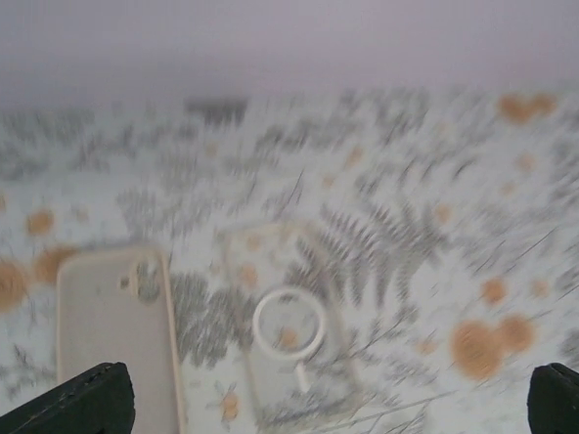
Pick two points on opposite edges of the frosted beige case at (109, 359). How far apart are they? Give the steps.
True span ≈ 7.9 cm
Edge pixels: (57, 365), (176, 352)
Span in the image = √((176 - 57)² + (365 - 352)²) = 120 px
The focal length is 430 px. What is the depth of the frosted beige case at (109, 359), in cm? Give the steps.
Depth = focal length · true span / span in the image = 430 · 7.9 / 120 = 28.3 cm
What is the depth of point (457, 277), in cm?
36.4
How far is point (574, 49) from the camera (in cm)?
43.3
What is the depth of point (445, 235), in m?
0.378
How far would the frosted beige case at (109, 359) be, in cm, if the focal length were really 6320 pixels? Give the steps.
Depth = focal length · true span / span in the image = 6320 · 7.9 / 120 = 416.1 cm
